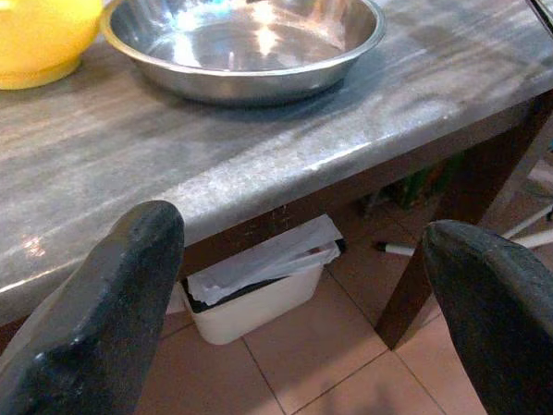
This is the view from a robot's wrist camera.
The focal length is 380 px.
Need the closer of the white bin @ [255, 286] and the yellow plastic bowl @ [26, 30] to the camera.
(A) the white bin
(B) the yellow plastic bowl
(B)
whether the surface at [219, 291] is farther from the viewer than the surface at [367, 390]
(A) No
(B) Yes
(A)
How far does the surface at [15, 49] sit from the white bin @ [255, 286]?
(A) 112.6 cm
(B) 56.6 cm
(B)
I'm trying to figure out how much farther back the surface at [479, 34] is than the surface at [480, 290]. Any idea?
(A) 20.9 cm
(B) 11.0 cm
(A)
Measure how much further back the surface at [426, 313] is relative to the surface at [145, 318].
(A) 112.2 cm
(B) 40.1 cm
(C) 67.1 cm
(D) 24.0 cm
(C)
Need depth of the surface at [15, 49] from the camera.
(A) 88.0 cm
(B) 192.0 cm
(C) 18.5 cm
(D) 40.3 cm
(C)
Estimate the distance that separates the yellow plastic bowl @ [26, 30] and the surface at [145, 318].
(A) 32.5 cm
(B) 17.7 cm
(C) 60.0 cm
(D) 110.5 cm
(B)
